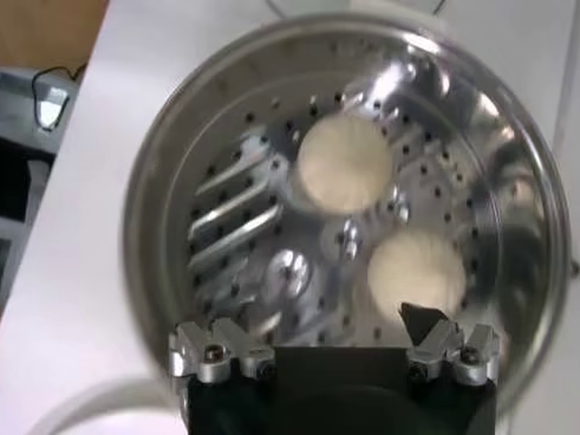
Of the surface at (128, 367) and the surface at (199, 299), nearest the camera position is the surface at (199, 299).
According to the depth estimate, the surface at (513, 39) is 52cm from the camera.
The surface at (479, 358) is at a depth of 14cm.
